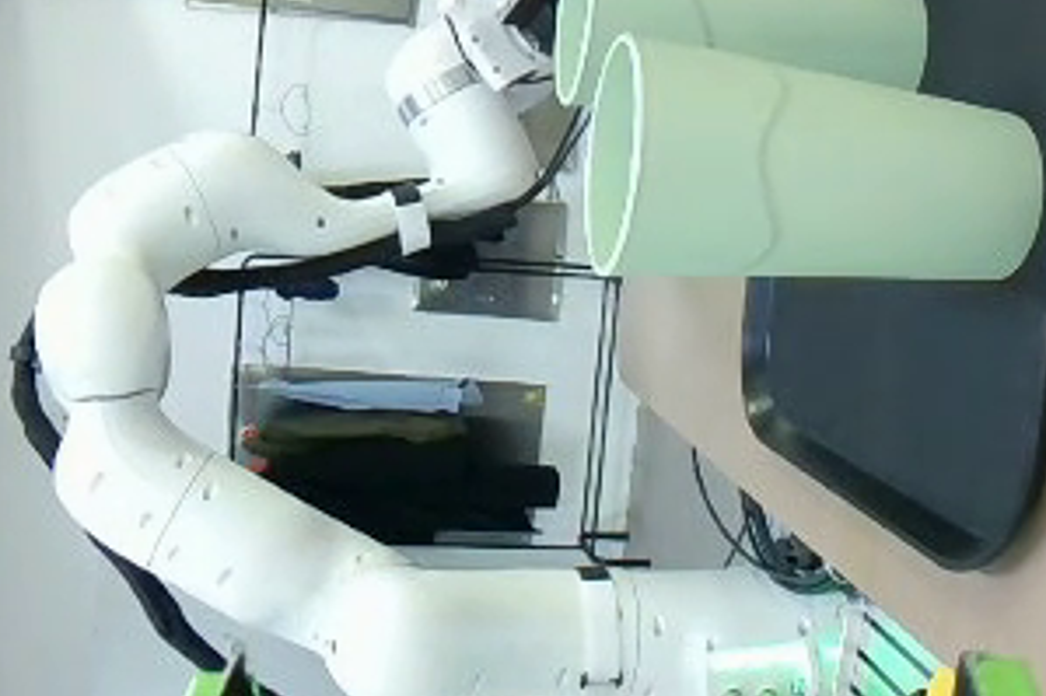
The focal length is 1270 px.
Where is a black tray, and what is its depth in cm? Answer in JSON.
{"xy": [904, 393], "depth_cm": 55.9}
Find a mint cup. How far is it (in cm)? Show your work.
Location: (732, 166)
Edges: (812, 273), (814, 70)
Apparent size = √((814 − 812)² + (273 − 70)²) = 203 px
Actual size ≈ 7.2 cm
Distance = focal length × actual size ÷ apparent size = 1270 × 7.2 ÷ 203 = 45.0 cm
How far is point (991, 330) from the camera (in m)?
0.479
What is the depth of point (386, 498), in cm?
402.5
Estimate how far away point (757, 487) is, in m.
0.746
